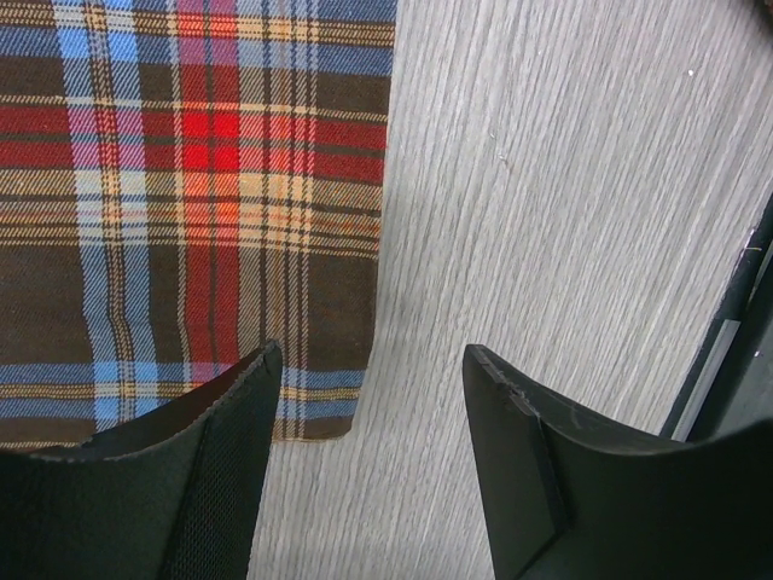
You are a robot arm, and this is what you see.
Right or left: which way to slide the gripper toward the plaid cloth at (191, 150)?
left
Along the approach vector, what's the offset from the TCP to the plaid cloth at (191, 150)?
0.045 metres
